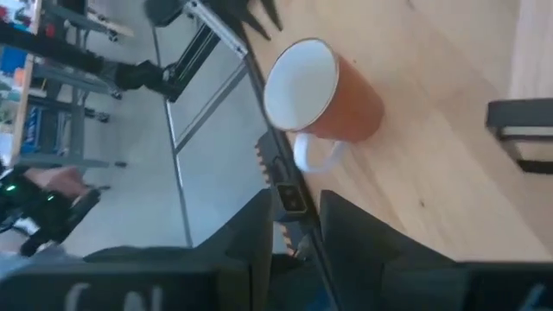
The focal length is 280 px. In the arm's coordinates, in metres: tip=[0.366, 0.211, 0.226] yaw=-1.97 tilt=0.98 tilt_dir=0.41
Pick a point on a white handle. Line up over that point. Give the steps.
White handle: pixel (302, 138)
Where the gripper would land: (469, 217)
Gap right in the picture ≈ -0.108 m
Gap up in the picture ≈ 0.079 m
Picture right, in the arm's axes = (cos(yaw), sin(yaw)) = (cos(-1.97), sin(-1.97)) = (-0.389, -0.921)
Picture up, in the arm's axes = (-sin(yaw), cos(yaw)) = (0.921, -0.389)
Move = gap right · picture right + gap up · picture up = -0.108 · (-0.389, -0.921) + 0.079 · (0.921, -0.389) = (0.115, 0.069) m
Target = tip + move = (0.366, 0.211) + (0.115, 0.069) = (0.481, 0.280) m
Length of the move = √(0.115² + 0.069²) = 0.134 m
Lined up already (within 0.02 m)? 0.134 ≥ 0.02, so no
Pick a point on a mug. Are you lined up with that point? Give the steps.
Mug: pixel (321, 100)
Where the gripper would land: (469, 217)
Gap right in the picture ≈ -0.072 m
Gap up in the picture ≈ 0.103 m
Picture right, in the arm's axes = (cos(yaw), sin(yaw)) = (cos(-1.97), sin(-1.97)) = (-0.389, -0.921)
Picture up, in the arm's axes = (-sin(yaw), cos(yaw)) = (0.921, -0.389)
Move = gap right · picture right + gap up · picture up = -0.072 · (-0.389, -0.921) + 0.103 · (0.921, -0.389) = (0.123, 0.026) m
Target = tip + move = (0.366, 0.211) + (0.123, 0.026) = (0.489, 0.237) m
Length of the move = √(0.123² + 0.026²) = 0.126 m
Lined up (within 0.02 m)? 0.126 ≥ 0.02, so no
